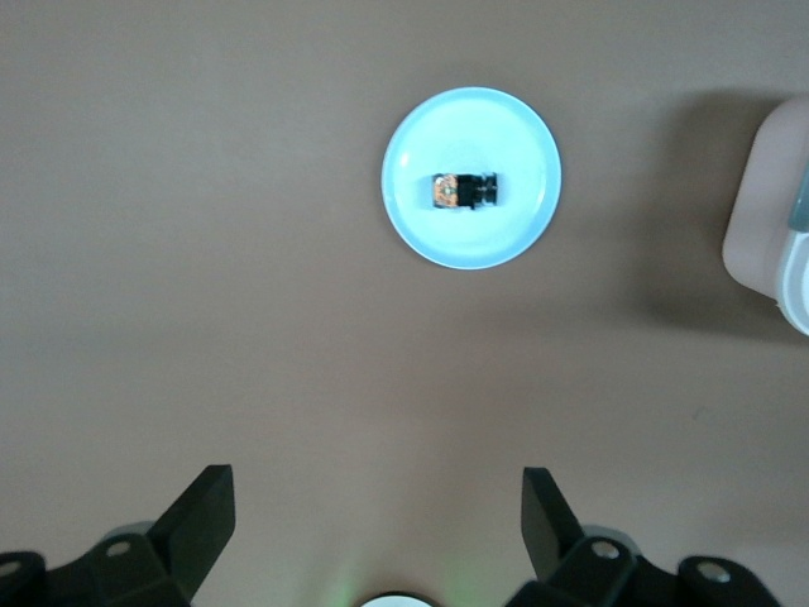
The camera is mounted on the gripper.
More than 0.1m wide: is that true of the pale blue plate? Yes
Say the depth of the pale blue plate. In metres, please. Number only. 0.514
